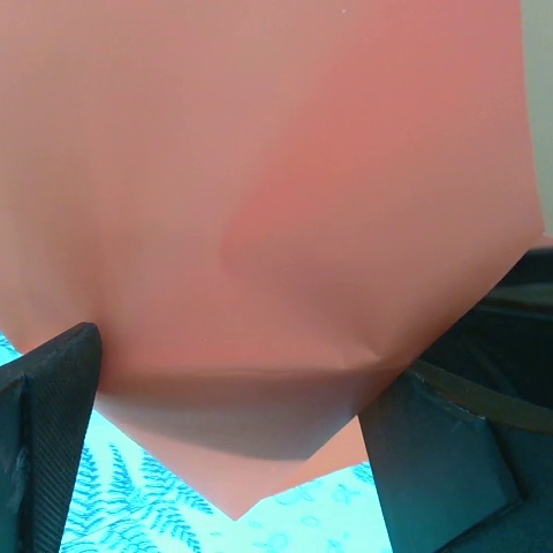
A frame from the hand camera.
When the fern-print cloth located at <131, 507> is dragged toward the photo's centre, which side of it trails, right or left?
Left.
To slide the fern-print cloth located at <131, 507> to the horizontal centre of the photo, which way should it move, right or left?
Right.
